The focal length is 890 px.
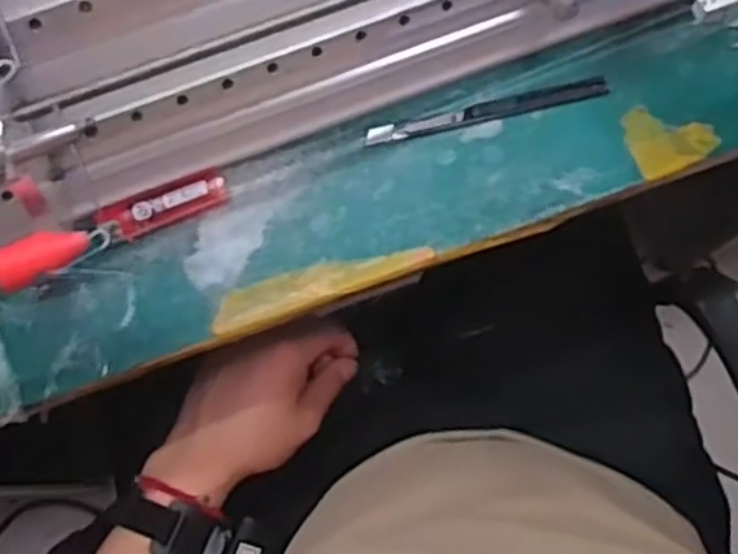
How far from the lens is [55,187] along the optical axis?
18.25 inches

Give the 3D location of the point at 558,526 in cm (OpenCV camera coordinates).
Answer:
(9.3, 12.3, 43.5)

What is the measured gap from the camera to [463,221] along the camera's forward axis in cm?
52.1

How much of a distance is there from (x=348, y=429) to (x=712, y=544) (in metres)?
0.301

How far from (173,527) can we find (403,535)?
0.164 meters

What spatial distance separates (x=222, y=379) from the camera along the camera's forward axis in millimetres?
598

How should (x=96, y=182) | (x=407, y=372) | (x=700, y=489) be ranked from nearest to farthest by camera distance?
(x=96, y=182), (x=700, y=489), (x=407, y=372)

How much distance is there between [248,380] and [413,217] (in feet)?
0.523

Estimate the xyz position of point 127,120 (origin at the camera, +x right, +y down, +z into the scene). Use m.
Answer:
(-0.125, -0.081, 0.464)

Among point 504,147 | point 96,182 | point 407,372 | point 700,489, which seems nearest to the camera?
point 96,182

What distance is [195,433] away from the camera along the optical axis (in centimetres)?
56.6

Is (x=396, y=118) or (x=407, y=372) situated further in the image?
(x=407, y=372)

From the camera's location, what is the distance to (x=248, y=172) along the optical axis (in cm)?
52.9

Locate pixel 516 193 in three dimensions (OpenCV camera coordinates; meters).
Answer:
(0.088, -0.050, 0.526)

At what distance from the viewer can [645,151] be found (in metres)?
0.531

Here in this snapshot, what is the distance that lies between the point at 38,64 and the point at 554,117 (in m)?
0.291

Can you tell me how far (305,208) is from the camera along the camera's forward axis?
527 mm

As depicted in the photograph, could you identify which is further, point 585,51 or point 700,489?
point 700,489

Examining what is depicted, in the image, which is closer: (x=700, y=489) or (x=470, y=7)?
(x=470, y=7)

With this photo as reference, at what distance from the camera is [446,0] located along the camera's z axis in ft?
1.557

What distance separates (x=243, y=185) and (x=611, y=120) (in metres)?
0.225

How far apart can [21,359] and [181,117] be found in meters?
0.166

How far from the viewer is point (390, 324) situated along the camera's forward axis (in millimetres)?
770
